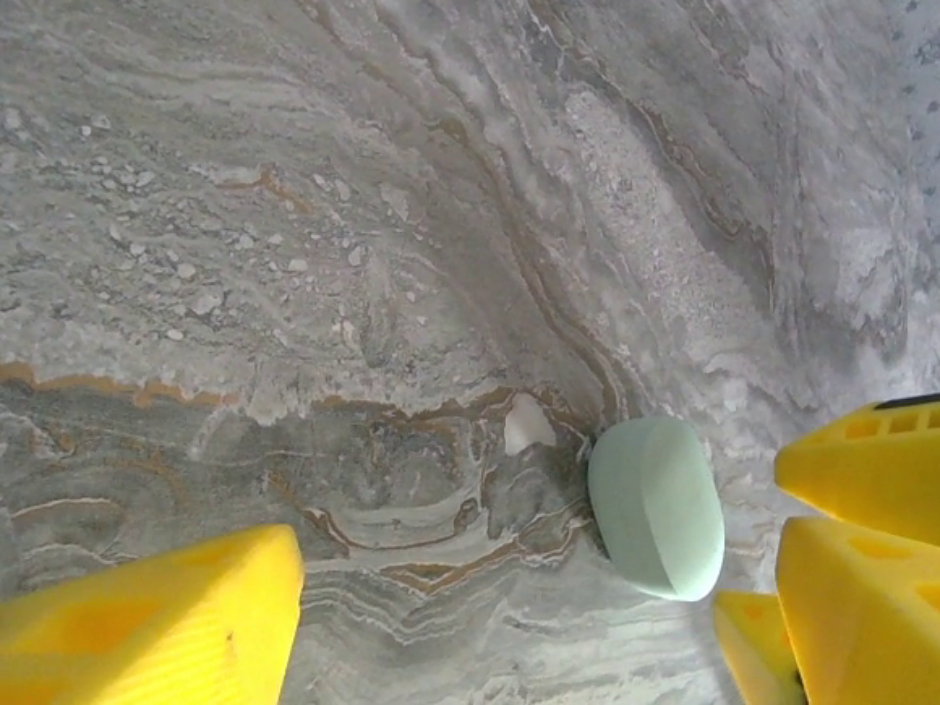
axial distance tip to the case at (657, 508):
8.2 cm
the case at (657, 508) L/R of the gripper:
right
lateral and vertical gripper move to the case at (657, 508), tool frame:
right 3.8 cm, down 6.5 cm
